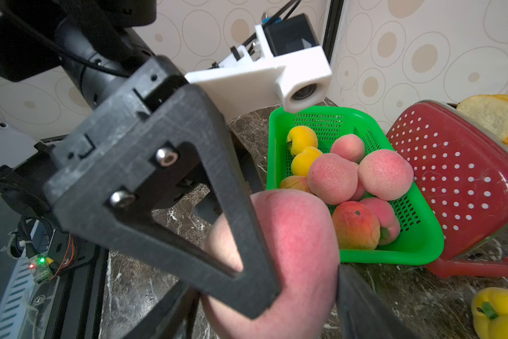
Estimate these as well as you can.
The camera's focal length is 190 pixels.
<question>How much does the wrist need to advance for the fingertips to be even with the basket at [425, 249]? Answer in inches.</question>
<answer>5.1 in.</answer>
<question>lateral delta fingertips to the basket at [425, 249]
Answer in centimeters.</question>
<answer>Right: 21.6 cm.</answer>
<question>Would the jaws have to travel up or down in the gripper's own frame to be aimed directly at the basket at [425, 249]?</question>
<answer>Down.</answer>
